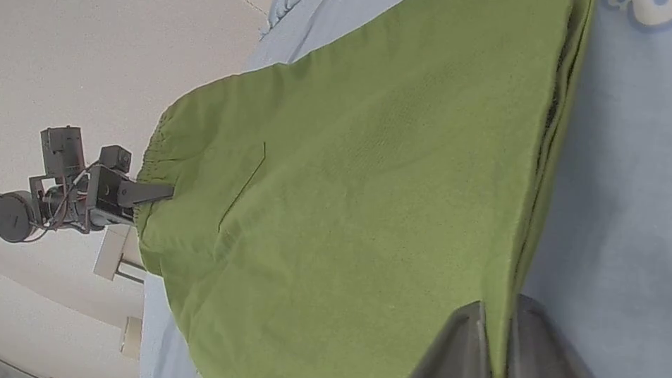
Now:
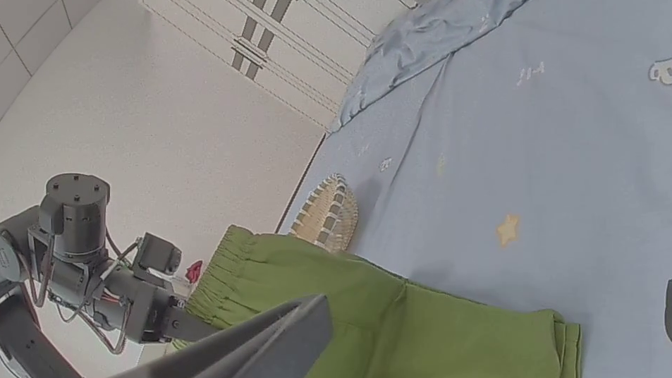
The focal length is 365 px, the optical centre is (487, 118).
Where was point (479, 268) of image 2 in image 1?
hidden
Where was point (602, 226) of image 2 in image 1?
hidden
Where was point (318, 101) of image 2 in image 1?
out of view
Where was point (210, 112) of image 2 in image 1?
[166, 5]
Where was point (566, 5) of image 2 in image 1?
out of view
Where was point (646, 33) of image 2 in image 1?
out of view
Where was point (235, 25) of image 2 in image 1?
out of view
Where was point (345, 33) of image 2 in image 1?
out of view
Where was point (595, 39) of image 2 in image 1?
out of view
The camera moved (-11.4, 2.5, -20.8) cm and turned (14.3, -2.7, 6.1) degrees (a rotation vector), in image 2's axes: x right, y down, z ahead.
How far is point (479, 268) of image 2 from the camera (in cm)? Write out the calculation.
Match in image 1: hidden, so can't triangulate
Depth ~ 37.7 cm
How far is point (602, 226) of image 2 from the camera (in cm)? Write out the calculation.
Match in image 1: hidden, so can't triangulate
Depth ~ 29.7 cm
